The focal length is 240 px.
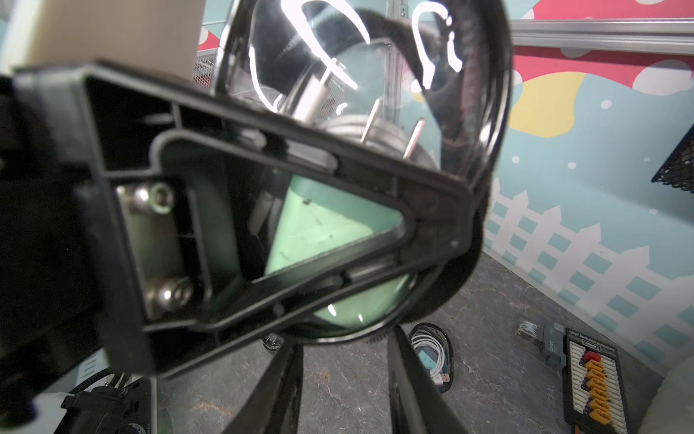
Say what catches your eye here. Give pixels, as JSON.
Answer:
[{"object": "held case", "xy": [356, 308]}]

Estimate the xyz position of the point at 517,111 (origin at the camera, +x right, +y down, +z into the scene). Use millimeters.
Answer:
(339, -177, 467)

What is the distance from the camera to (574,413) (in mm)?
348

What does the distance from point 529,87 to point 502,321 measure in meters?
0.41

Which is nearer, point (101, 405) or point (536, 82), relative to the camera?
point (101, 405)

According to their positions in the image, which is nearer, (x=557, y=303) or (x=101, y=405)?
(x=101, y=405)

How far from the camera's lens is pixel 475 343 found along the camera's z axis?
44.4 cm

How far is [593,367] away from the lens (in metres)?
0.38

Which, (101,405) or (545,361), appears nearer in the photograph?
(101,405)

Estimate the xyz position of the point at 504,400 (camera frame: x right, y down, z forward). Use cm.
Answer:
(25.5, 27.8, 37.9)

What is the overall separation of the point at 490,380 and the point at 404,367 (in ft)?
1.47

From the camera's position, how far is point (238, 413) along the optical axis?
6.3cm

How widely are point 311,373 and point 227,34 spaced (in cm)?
47.8

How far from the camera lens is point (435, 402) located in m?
0.07

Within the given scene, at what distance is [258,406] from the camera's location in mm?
65

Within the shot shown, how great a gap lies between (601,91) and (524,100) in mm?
104

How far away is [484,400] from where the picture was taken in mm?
381

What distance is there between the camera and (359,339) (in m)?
0.07
